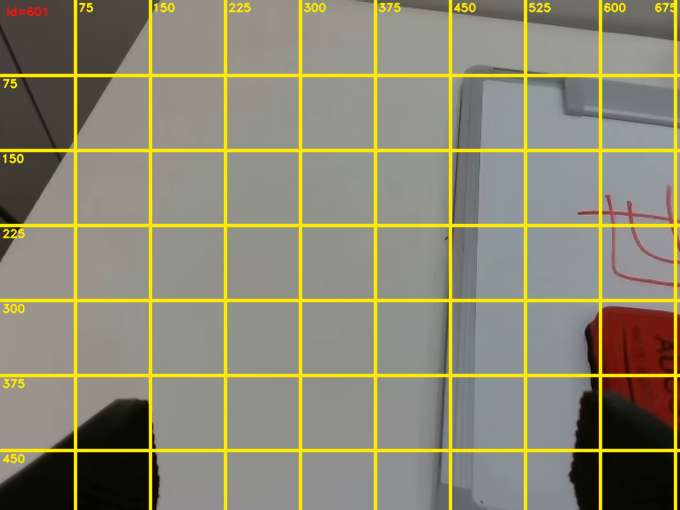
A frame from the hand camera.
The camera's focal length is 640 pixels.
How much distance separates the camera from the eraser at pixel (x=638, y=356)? 37.5 centimeters
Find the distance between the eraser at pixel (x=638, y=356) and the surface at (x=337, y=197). 22.2 centimeters
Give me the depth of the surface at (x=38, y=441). 34.0 centimeters
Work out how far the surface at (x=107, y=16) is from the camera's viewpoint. 78.4 centimeters
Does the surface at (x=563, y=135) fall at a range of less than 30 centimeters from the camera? no
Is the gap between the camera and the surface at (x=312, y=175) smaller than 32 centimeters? no
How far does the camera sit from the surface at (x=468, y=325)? 40.2 centimeters
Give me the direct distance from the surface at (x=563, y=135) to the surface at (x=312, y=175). 20.6 centimeters
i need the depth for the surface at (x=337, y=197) 46.7 centimeters
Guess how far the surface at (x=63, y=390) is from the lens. 35.9 centimeters
